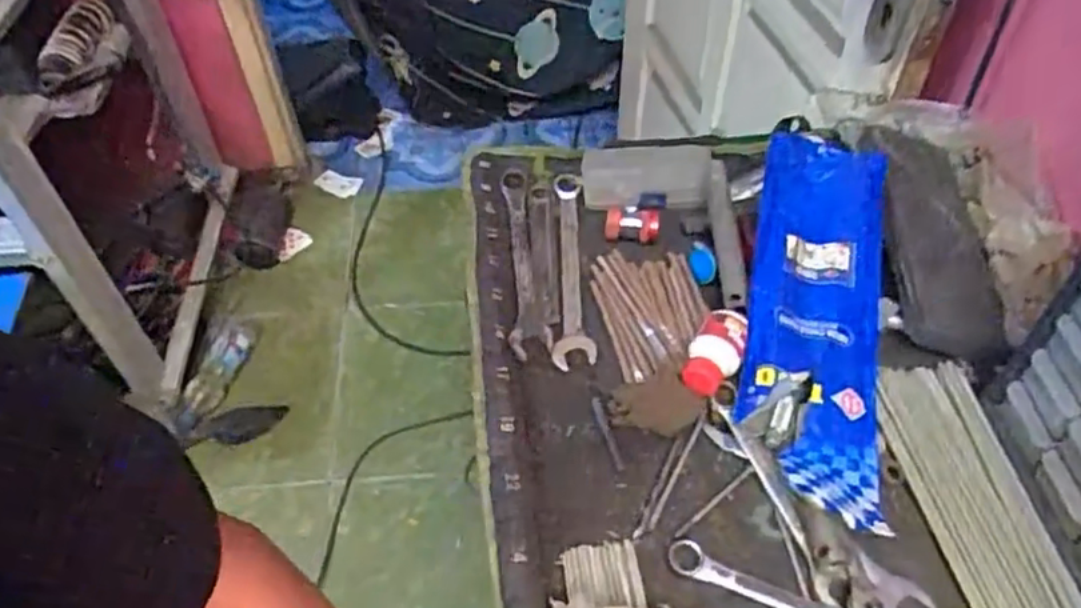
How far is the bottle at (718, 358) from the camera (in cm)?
62.1
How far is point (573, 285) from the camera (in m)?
0.72
